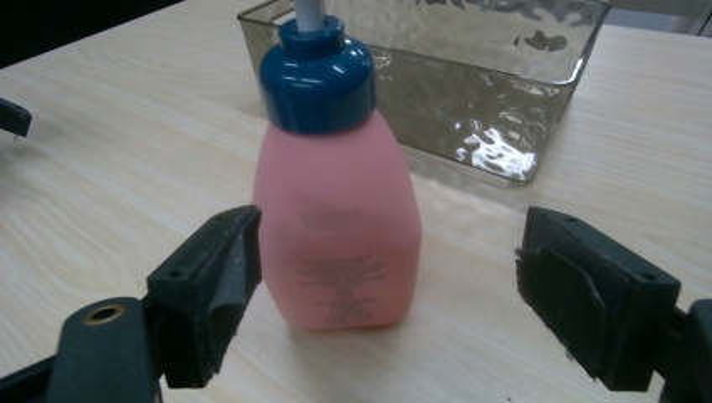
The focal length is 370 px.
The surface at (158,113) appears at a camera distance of 35.2 cm.
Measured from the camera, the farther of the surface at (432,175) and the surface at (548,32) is the surface at (548,32).
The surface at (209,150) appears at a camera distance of 30.4 cm.
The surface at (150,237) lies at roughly 23.9 cm from the camera.
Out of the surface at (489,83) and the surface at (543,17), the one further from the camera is the surface at (543,17).
